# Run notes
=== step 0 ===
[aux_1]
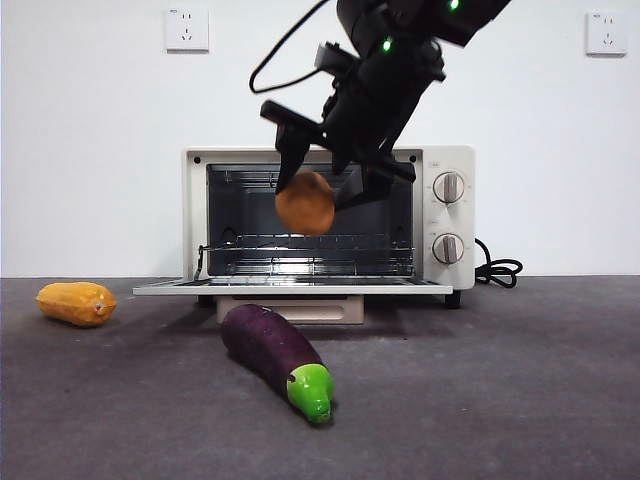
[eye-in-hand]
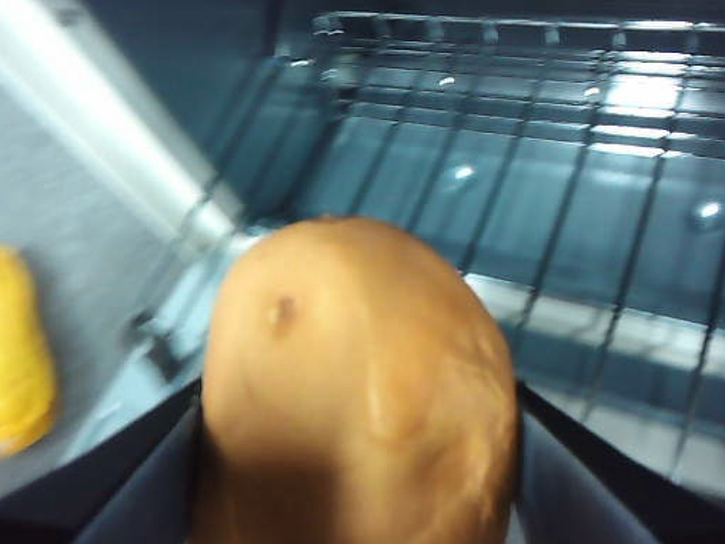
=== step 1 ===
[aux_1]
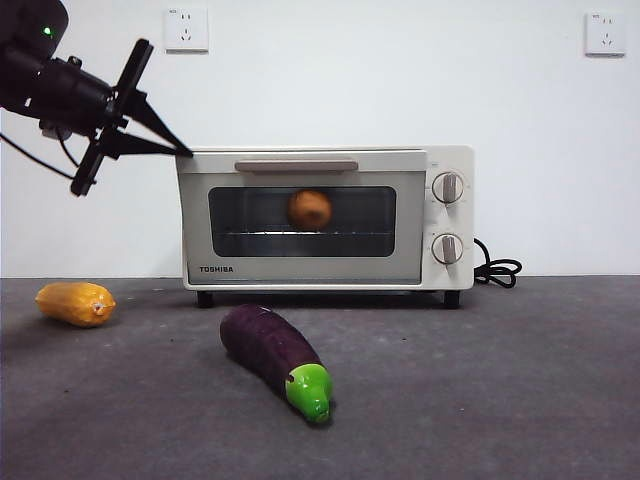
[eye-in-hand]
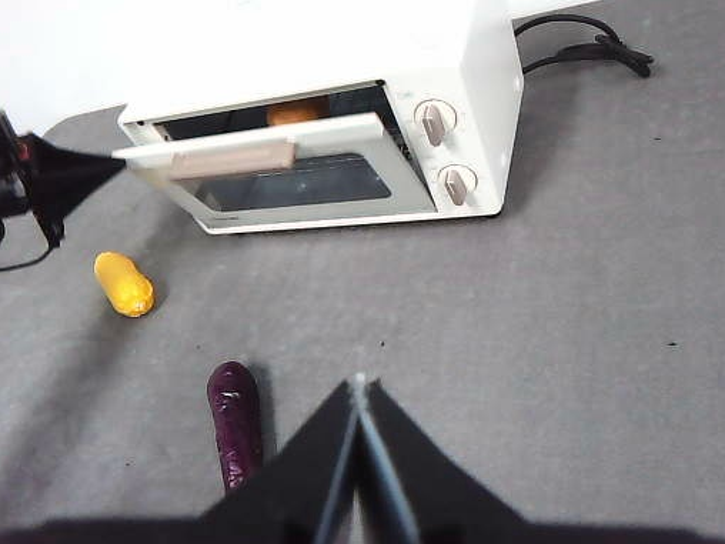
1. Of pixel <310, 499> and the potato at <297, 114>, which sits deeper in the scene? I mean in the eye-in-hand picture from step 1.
the potato at <297, 114>
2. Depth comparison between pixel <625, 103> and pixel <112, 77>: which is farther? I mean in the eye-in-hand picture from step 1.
pixel <112, 77>
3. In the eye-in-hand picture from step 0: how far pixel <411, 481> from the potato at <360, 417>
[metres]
around 0.01 m
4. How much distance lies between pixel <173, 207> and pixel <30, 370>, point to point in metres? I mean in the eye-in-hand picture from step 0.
around 0.12 m
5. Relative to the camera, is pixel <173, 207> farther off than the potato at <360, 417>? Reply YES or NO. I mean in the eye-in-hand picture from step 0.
YES
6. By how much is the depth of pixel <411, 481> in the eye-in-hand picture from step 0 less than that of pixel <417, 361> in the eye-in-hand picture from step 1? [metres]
0.50 m
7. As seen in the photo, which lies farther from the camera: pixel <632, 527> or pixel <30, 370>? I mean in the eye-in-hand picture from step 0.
pixel <30, 370>
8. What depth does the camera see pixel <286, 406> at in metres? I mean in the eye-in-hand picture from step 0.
around 0.09 m
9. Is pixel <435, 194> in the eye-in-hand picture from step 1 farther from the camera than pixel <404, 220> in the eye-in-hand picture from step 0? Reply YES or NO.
YES
